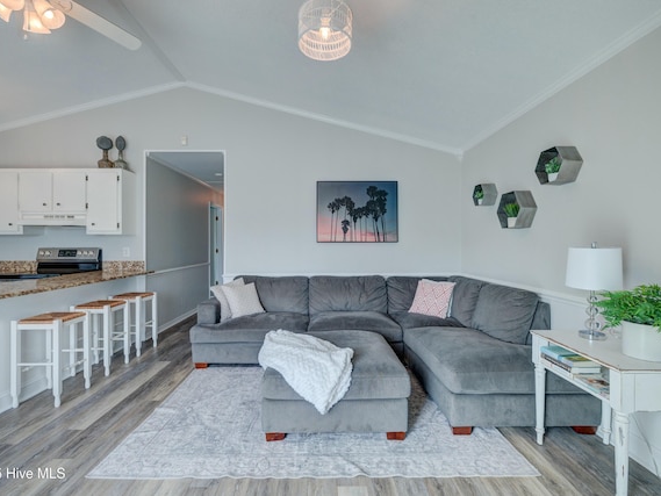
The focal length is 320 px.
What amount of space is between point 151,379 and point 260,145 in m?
2.90

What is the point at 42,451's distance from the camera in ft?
6.27

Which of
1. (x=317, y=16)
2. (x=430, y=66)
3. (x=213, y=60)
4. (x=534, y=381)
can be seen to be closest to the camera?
(x=317, y=16)

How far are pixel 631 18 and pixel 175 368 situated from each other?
4283mm

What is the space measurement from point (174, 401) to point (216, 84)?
354 cm

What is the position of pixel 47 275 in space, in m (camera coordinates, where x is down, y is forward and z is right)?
(0.33, 3.86, -3.40)

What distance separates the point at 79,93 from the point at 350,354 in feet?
14.3

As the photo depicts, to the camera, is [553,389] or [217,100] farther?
[217,100]

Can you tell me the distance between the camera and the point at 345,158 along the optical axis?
4160 millimetres

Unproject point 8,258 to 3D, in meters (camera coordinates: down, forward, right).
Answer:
(0.13, 4.11, -4.12)

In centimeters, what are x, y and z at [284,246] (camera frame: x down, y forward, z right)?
(-2, 418, -61)

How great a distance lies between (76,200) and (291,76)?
2.94 m

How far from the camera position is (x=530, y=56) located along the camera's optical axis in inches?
87.0

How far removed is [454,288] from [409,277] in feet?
1.96

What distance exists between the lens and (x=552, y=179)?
2.38 meters

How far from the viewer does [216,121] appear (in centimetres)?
415

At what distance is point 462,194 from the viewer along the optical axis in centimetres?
416

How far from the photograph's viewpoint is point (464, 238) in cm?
413

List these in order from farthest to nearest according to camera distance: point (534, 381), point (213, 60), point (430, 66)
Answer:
point (213, 60) → point (430, 66) → point (534, 381)

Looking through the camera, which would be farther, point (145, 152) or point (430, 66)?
point (145, 152)

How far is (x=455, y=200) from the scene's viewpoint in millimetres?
4192

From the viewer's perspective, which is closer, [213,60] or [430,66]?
[430,66]

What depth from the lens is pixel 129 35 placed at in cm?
217
